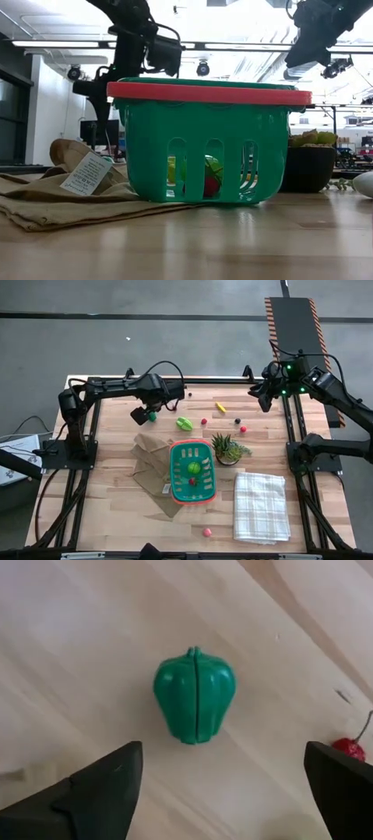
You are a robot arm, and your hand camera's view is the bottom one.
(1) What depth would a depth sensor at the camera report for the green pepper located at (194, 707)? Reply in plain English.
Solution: The green pepper located at (194, 707) sits 6.4 inches from the camera.
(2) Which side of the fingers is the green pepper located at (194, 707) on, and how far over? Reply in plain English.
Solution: The left/right gap between the gripper fingers and the green pepper located at (194, 707) measures 0.6 inches to the left.
